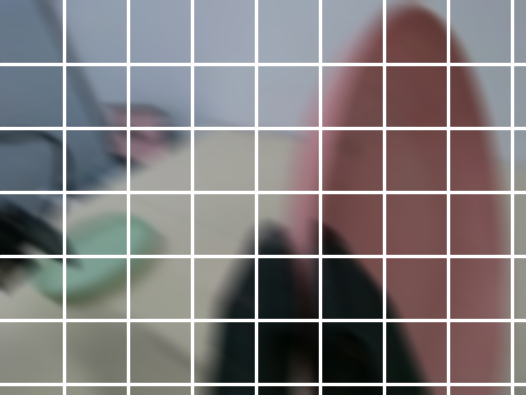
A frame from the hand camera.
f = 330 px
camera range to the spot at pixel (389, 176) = 148 millimeters
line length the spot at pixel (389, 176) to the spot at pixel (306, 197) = 88 millimeters
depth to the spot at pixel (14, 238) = 228 millimeters
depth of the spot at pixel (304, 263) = 72 millimeters
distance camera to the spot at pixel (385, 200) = 146 millimeters
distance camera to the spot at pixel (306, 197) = 75 millimeters
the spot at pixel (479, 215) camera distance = 187 millimeters
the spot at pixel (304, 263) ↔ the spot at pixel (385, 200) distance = 88 millimeters
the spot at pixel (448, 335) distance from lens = 168 millimeters
